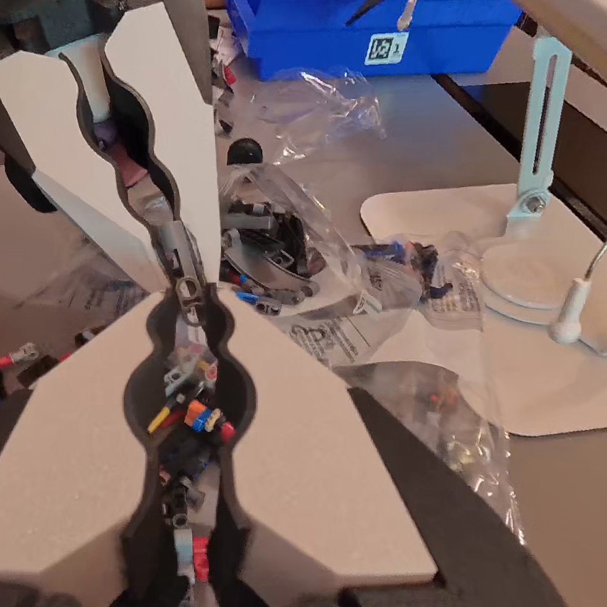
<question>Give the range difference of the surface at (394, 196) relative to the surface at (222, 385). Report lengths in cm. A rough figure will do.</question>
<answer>34 centimeters.</answer>
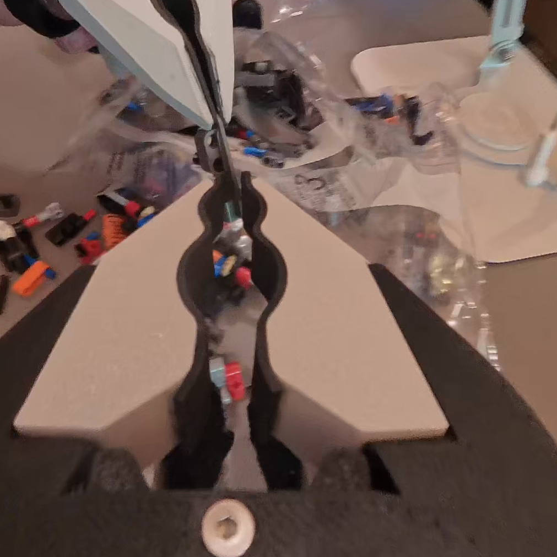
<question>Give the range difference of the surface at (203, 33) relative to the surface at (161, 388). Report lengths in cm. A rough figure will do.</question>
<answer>6 centimeters.</answer>
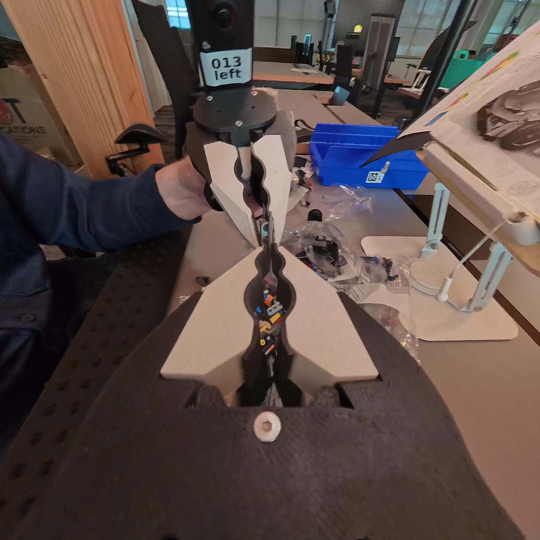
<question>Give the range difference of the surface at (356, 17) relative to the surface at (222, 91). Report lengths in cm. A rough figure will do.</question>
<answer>460 centimeters.</answer>
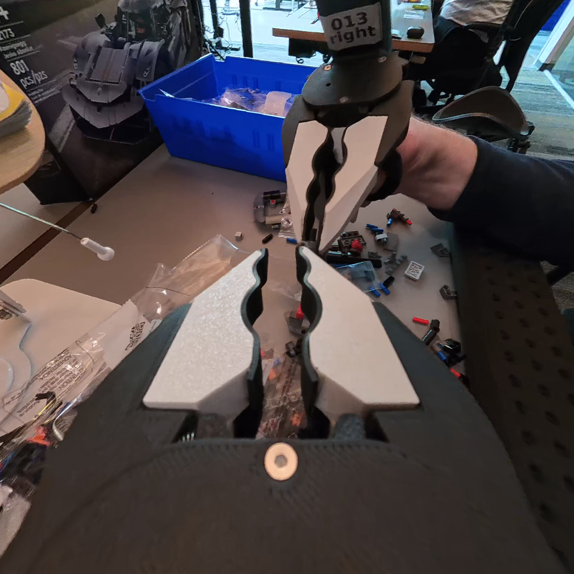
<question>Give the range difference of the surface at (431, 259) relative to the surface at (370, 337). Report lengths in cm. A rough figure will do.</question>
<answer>25 centimeters.</answer>
